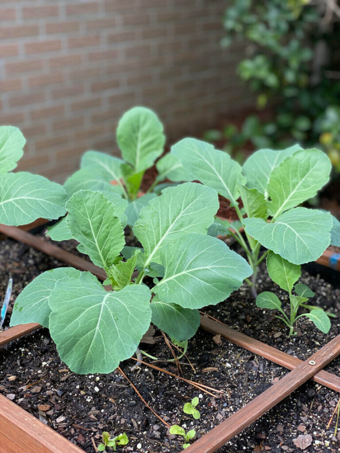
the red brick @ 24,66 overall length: 0.190 meters
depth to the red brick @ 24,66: 4.128 meters
